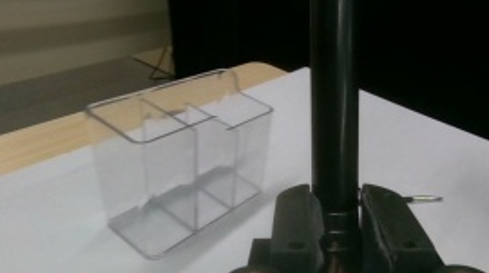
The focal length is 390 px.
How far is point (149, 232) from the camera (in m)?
0.27
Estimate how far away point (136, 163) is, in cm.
23.5
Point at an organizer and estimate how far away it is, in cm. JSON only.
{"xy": [180, 134], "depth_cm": 24.5}
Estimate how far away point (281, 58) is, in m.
1.30
